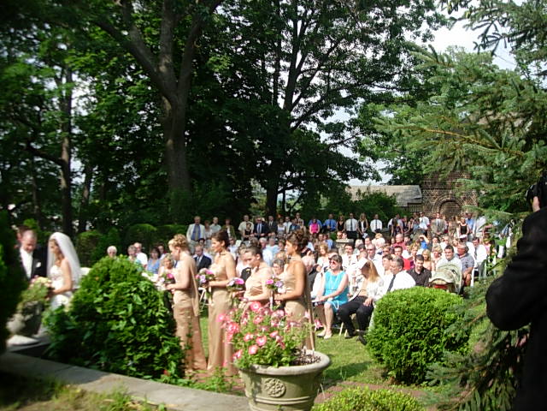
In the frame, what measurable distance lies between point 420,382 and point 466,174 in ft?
10.6

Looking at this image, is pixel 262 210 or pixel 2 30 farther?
pixel 262 210

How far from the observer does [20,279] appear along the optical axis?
15.6 ft

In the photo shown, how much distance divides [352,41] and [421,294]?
25.0 m

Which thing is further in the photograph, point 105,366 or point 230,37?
point 230,37

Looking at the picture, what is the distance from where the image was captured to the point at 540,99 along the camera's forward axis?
382 cm

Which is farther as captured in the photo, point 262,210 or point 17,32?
point 262,210

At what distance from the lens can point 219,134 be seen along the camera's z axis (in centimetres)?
2873

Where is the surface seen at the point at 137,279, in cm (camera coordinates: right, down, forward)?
(-161, 87, 651)

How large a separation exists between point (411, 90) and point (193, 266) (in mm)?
25464

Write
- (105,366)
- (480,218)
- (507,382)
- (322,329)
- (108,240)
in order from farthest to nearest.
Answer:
(108,240), (322,329), (105,366), (480,218), (507,382)

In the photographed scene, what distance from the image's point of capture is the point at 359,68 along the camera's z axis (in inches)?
1210

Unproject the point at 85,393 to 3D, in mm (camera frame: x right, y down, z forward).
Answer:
(-1566, 1566, 4594)

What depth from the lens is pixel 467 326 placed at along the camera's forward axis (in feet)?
13.7

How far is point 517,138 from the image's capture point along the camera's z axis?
12.6 feet

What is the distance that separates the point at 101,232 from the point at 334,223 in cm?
1034

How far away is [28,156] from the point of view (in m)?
8.88

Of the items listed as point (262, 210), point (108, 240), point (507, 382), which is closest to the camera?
point (507, 382)

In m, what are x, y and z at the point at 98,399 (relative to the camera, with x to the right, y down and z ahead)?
(-1.41, 1.56, 4.43)

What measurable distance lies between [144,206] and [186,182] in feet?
10.3

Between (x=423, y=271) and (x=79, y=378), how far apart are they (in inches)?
325

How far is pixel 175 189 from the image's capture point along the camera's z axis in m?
22.6

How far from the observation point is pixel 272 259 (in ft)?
55.1
